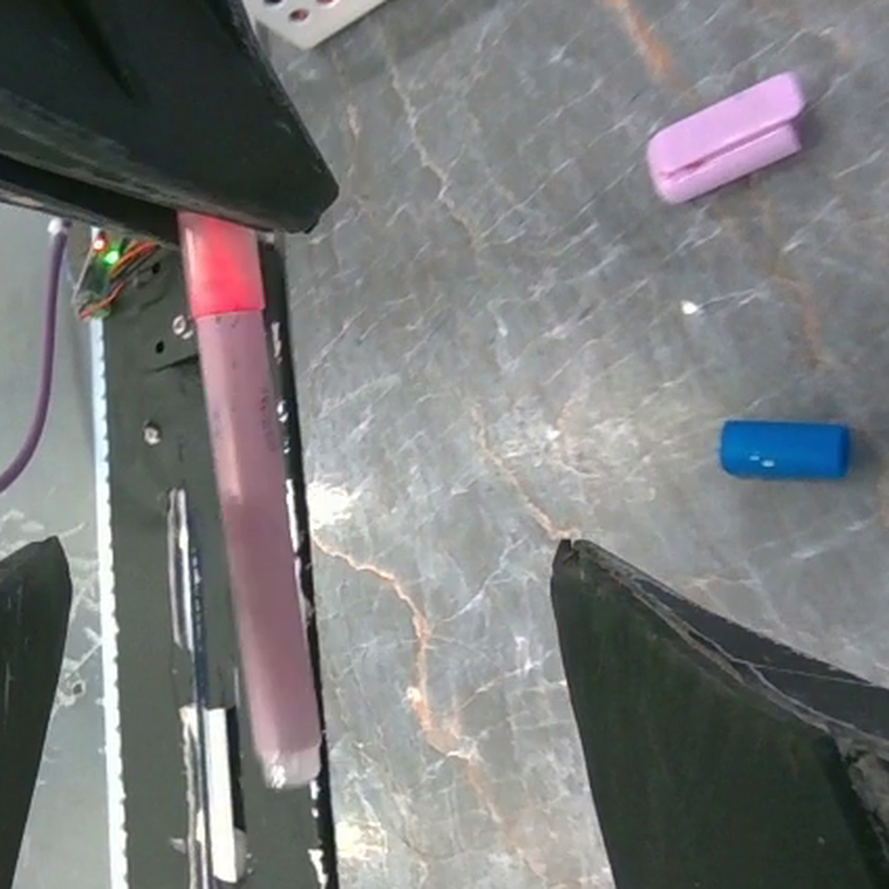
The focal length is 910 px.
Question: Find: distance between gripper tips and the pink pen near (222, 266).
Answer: 5.0 cm

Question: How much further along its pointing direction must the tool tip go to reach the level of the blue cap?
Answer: 7.6 cm

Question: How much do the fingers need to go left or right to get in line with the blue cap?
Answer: Right 12.3 cm

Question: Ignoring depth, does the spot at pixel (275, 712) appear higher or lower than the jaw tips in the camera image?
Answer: Lower

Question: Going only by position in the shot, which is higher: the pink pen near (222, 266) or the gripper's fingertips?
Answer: The pink pen near (222, 266)

